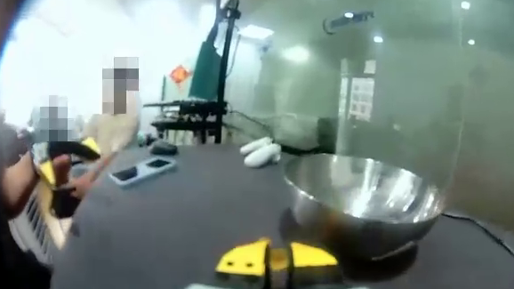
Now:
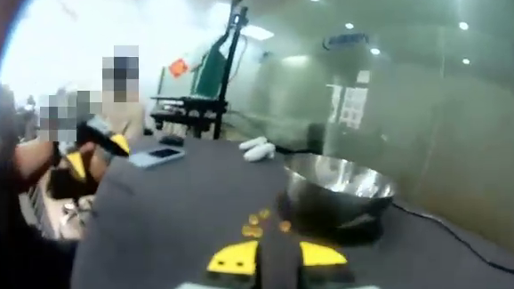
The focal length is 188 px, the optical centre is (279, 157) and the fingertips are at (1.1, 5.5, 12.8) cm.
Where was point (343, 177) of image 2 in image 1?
[370, 182]
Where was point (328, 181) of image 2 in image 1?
[349, 188]
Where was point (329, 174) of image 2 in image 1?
[350, 179]
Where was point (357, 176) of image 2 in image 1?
[387, 180]
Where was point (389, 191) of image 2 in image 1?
[433, 199]
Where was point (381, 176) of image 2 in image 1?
[415, 177]
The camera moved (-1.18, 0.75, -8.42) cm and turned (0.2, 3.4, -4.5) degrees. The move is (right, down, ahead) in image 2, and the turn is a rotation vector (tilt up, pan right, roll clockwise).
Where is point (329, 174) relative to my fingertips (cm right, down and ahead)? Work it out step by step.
Match in image 1: (350, 179)
Lens distortion: small
Without the rotation = (350, 179) rotated by (-0.2, -3.4, 4.5) degrees = (336, 184)
Parallax in y = 184 − 174 = 10 px
Pixels from centre = 184 − 157 = 27 px
Depth = (focal length × move down − pixels from centre × move ahead) ÷ parallax = (188 × 0.75 − 27 × (-8.42)) ÷ 10 = (141 − (-227.34)) ÷ 10 = 368.34 ÷ 10 = 36.8 cm
Right of the camera ≈ 10.2 cm
Down from the camera ≈ 3.4 cm
From the fingertips = (right, down, depth) − fingertips = (10.2, 3.4, 36.8) − (1.1, 5.5, 12.8) = (9.1, -2.1, 24.0) cm
If I closed now, would that point be between the fingertips? no
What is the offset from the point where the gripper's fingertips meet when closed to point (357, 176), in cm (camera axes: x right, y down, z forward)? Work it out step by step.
Match in image 1: (387, 180)
Lens distortion: too large to triangulate
Estimated depth ≈ 34.9 cm
Right of the camera ≈ 15.5 cm
Down from the camera ≈ 3.7 cm
From the fingertips = (right, down, depth) − fingertips = (15.5, 3.7, 34.9) − (1.1, 5.5, 12.8) = (14.4, -1.8, 22.1) cm
If I closed now, would that point be between the fingertips? no
